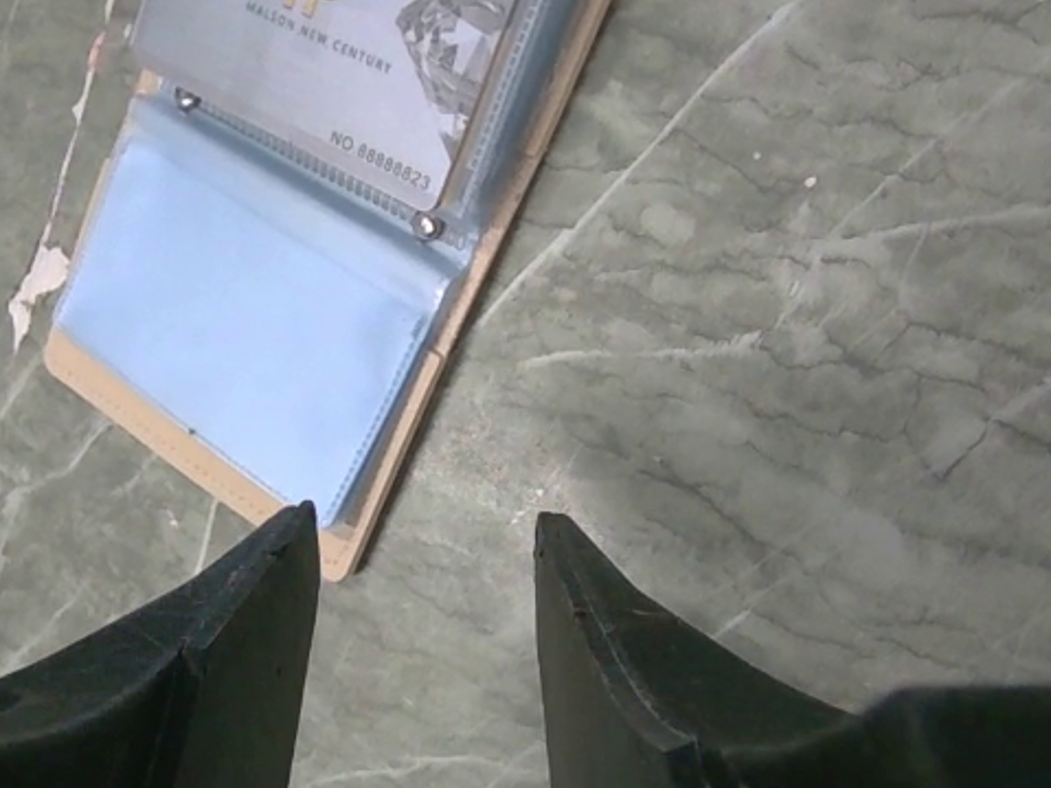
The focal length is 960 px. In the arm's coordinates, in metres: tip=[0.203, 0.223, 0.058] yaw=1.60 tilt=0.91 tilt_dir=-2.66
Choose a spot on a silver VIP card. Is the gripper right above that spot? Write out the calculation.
Silver VIP card: pixel (328, 18)
Spot straight below the gripper: (548, 488)
Error right in the image: about -0.038 m
Error up in the image: about 0.092 m
Image right, in the arm's axes = (cos(yaw), sin(yaw)) = (cos(1.60), sin(1.60)) = (-0.029, 1.000)
Image up, in the arm's axes = (-sin(yaw), cos(yaw)) = (-1.000, -0.029)
Move = error right * image right + error up * image up = -0.038 * (-0.029, 1.000) + 0.092 * (-1.000, -0.029) = (-0.091, -0.041) m
New position = tip + move = (0.203, 0.223) + (-0.091, -0.041) = (0.112, 0.182) m
Length of the move = sqrt((-0.091)^2 + (-0.041)^2) = 0.100 m
Lined up (within 0.02 m)? 0.100 >= 0.02, so no
